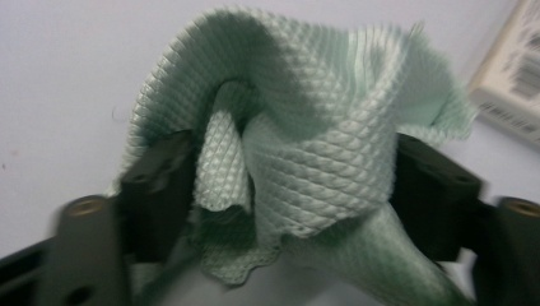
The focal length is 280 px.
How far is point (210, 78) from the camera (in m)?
0.087
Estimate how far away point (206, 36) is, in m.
0.078
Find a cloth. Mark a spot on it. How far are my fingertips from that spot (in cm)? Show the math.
Where the fingertips would meet: at (294, 158), depth: about 11.2 cm
Cloth: at (297, 94), depth: about 7.3 cm
Ahead = object depth - fingertip depth = 7.3 - 11.2 = -3.9 cm
Right of the fingertips: about -0.3 cm
Down from the fingertips: about -1.7 cm
Straight-line distance = sqrt(ahead^2 + right^2 + down^2) = sqrt((-3.9)^2 + (-0.3)^2 + (-1.7)^2) = 4.3 cm
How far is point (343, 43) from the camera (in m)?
0.080
